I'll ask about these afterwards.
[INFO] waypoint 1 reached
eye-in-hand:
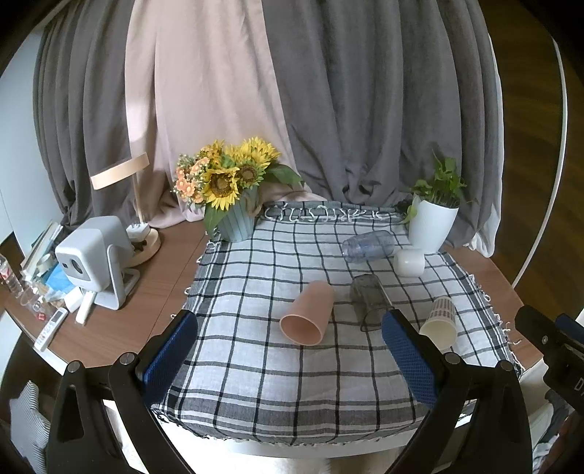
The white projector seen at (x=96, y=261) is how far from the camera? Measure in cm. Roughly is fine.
33 cm
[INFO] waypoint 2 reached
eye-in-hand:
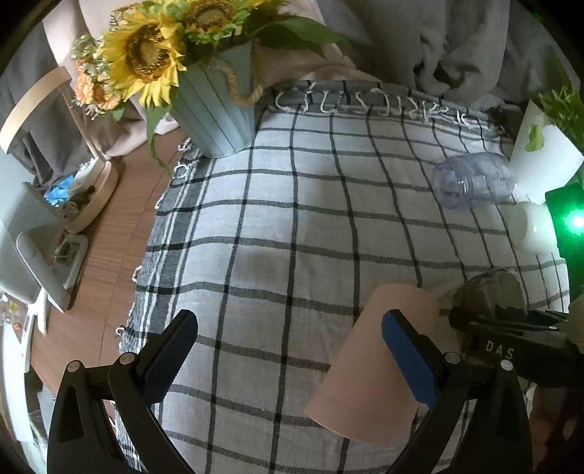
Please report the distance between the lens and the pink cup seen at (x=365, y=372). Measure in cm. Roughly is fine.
11 cm
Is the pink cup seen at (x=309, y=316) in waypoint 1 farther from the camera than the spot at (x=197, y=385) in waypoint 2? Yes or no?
yes
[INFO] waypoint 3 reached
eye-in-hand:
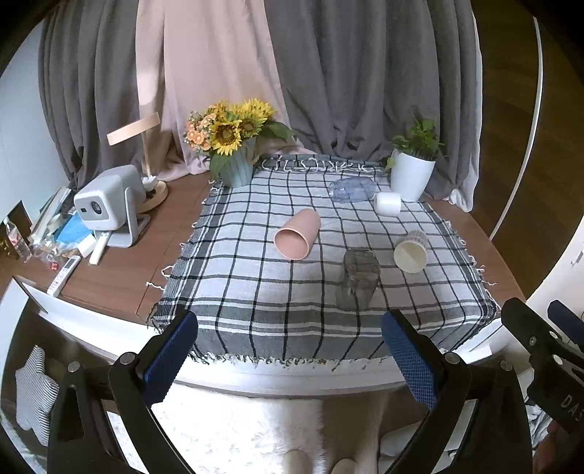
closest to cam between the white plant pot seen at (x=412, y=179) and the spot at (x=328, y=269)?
the spot at (x=328, y=269)
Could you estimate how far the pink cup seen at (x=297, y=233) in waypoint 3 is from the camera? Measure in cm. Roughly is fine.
45 cm
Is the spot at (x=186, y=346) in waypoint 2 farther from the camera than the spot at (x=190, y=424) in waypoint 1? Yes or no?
no
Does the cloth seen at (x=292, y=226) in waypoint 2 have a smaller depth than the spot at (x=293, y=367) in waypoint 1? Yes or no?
yes
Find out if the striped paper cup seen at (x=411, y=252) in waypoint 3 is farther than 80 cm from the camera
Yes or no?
no
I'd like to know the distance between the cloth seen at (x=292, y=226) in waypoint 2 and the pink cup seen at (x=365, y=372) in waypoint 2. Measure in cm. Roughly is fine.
16 cm
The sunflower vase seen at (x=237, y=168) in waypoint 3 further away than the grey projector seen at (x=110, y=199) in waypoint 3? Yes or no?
yes
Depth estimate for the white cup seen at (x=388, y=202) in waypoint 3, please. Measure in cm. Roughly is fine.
54 cm
